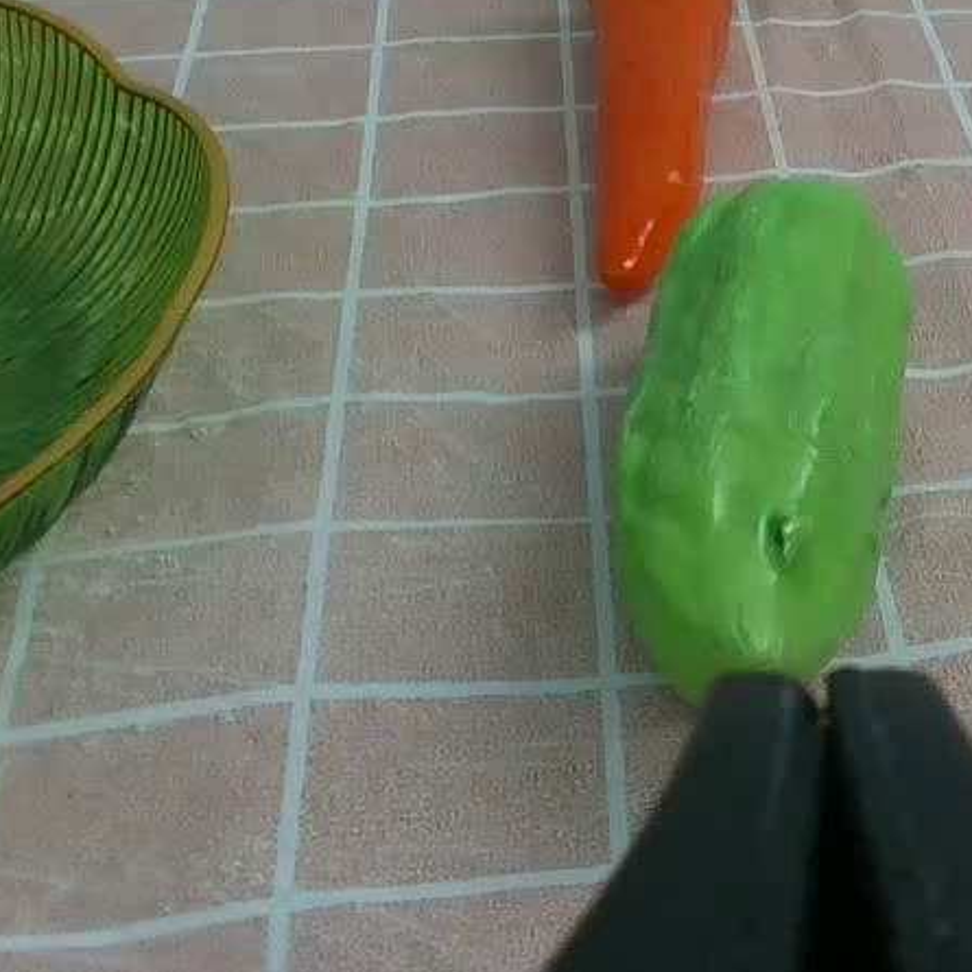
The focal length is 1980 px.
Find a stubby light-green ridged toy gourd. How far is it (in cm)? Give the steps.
Location: (759, 448)
Edges: (625, 422), (896, 456)
Size in pixels = sqrt((896 - 625)^2 + (456 - 422)^2) = 273 px
True size ≈ 4.6 cm
Depth = focal length * true size / size in pixels = 1980 * 4.6 / 273 = 33.4 cm
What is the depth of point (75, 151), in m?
0.413
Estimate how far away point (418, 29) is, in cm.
52.8
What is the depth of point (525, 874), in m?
0.290
